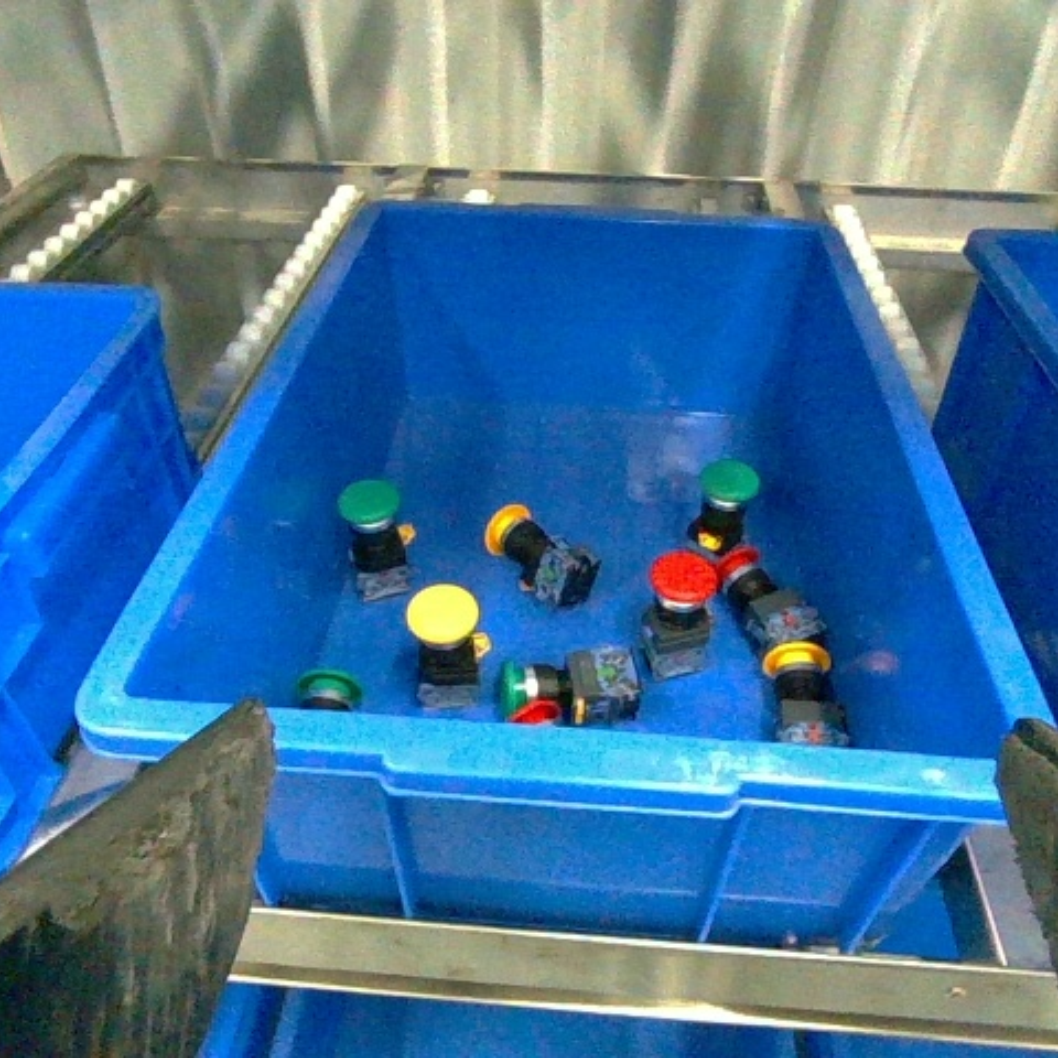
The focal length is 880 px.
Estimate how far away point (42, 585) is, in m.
0.43
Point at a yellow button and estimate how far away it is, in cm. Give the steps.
Pixel: (441, 618)
Edge pixels: (406, 610), (476, 620)
Size in pixels = √((476 - 406)² + (620 - 610)²) = 71 px
Real size ≈ 3.9 cm
Depth = focal length × real size / size in pixels = 880 × 3.9 / 71 = 48.3 cm
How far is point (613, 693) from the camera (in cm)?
48.2
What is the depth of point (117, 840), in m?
0.07
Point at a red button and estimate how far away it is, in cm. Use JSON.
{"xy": [682, 583], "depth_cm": 50.5}
